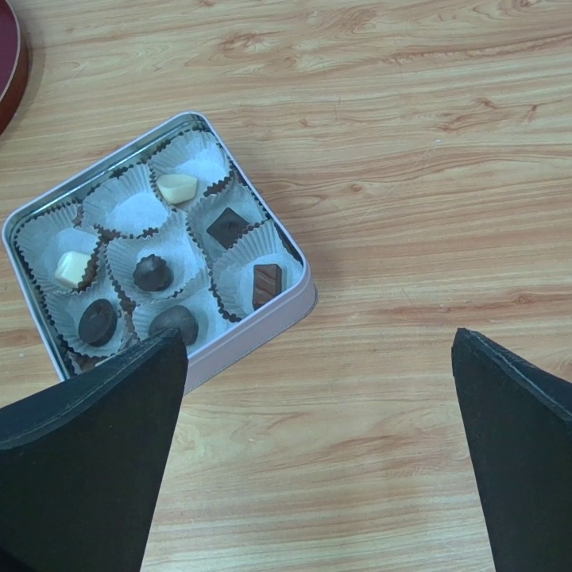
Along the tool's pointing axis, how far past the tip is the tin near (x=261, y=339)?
Approx. 12.7cm.
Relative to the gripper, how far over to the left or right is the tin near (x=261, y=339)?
Left 4.2cm.
